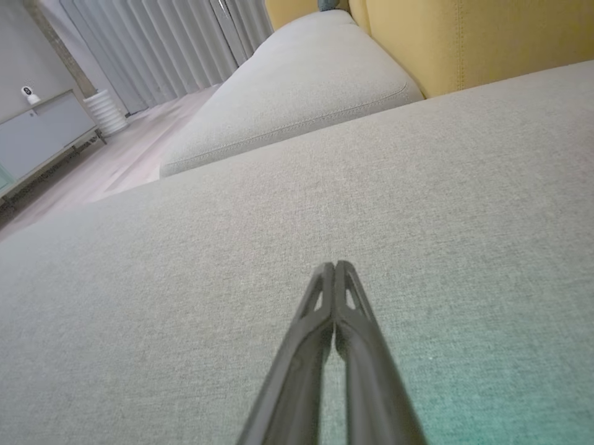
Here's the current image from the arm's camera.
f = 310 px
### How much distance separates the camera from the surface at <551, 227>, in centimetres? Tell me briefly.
The depth of the surface at <551, 227> is 14.4 cm.

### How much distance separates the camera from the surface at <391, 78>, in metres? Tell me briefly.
The surface at <391, 78> appears at a camera distance of 0.575 m.

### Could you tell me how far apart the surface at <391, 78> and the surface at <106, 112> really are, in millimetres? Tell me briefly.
From the surface at <391, 78> to the surface at <106, 112> it is 3358 mm.

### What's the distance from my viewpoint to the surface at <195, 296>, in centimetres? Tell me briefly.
The camera sees the surface at <195, 296> at a depth of 20.1 cm.

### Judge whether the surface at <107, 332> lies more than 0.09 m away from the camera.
yes

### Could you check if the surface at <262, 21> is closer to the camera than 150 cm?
no

